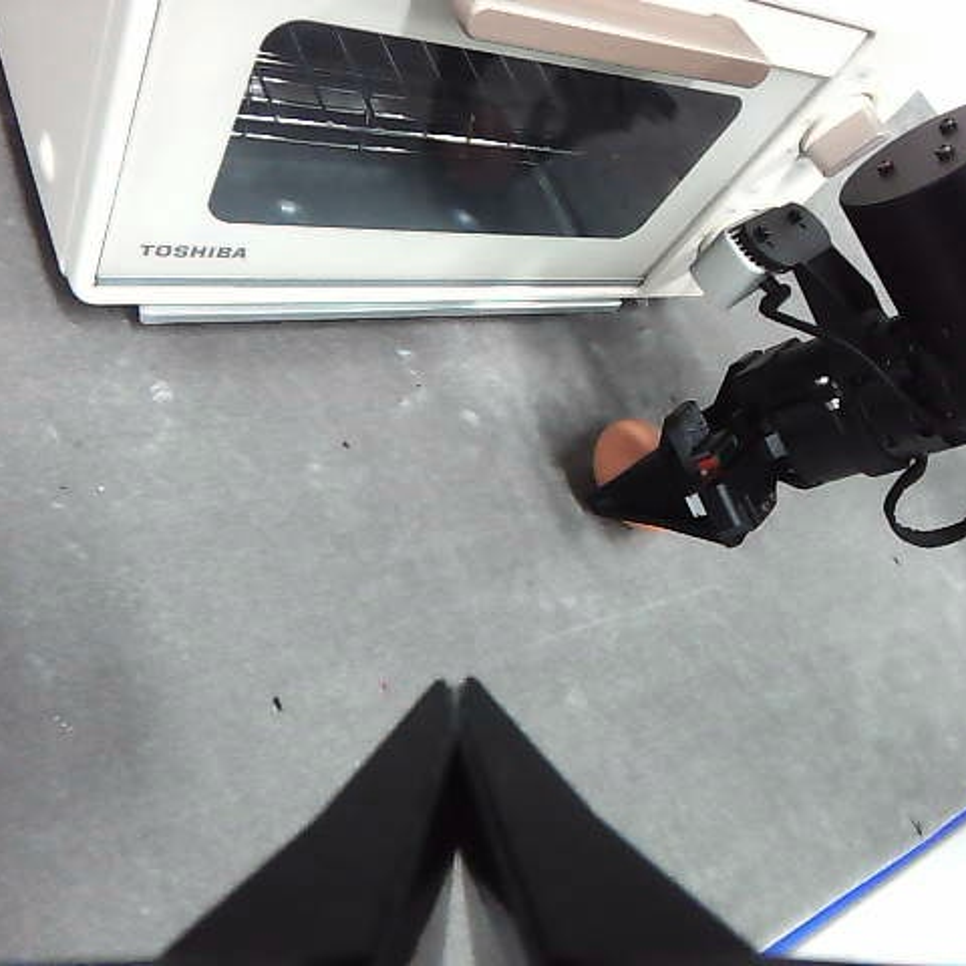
How far must I translate sideways so my jaws align with the beige handle @ (640,35)? Right: 5.8cm
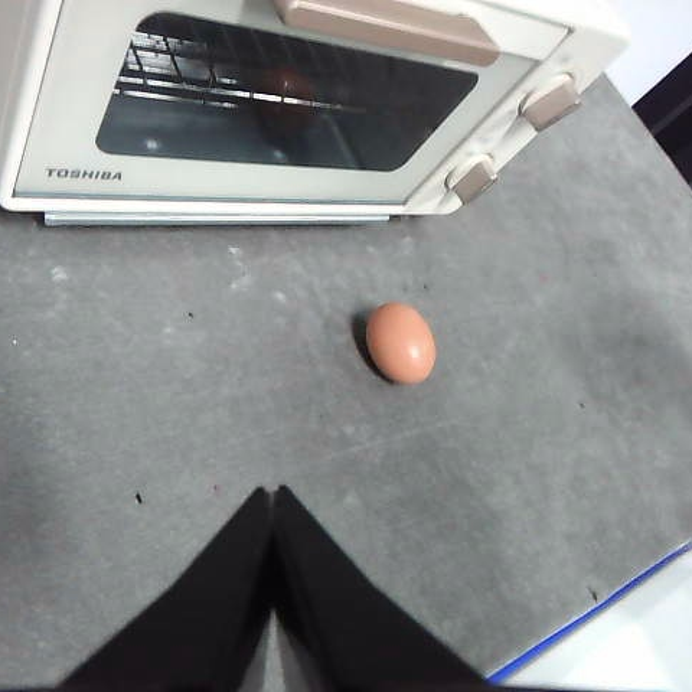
How far must I translate sideways so my jaws align with the beige handle @ (398,25)? Right: 5.5cm
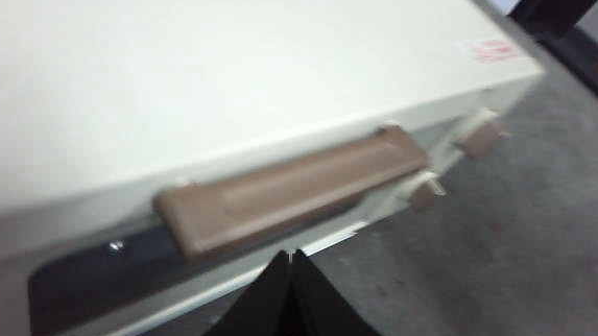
How far must I translate sideways so my jaws align with the beige handle @ (211,216)? Left: 3.0cm
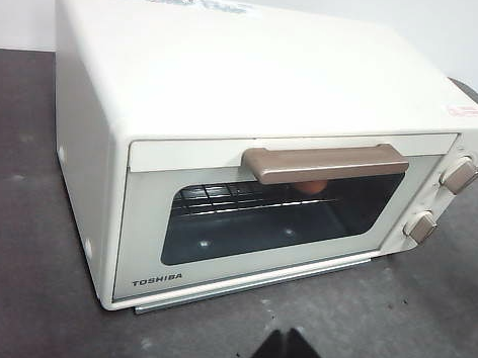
How far must I translate sideways so my jaws align with the beige handle @ (326,164)? Right: 2.7cm
